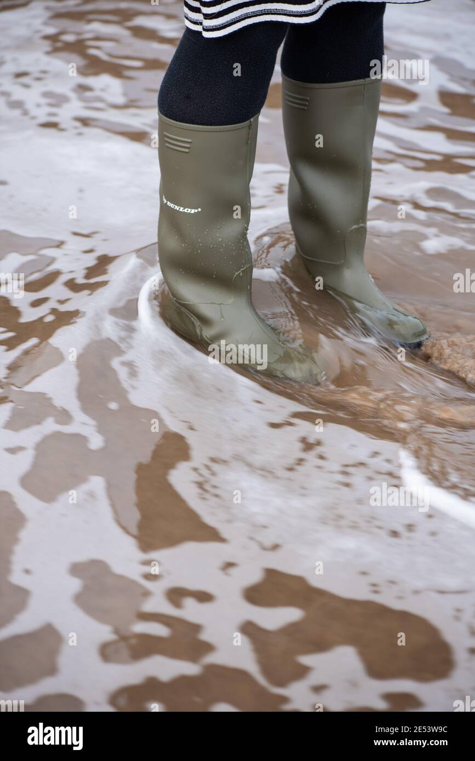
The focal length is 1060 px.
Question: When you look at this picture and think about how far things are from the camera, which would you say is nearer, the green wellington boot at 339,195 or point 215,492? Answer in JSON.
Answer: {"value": "point 215,492"}

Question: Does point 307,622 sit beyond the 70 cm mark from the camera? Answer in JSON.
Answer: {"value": true}

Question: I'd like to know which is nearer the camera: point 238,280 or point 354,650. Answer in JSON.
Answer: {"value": "point 354,650"}

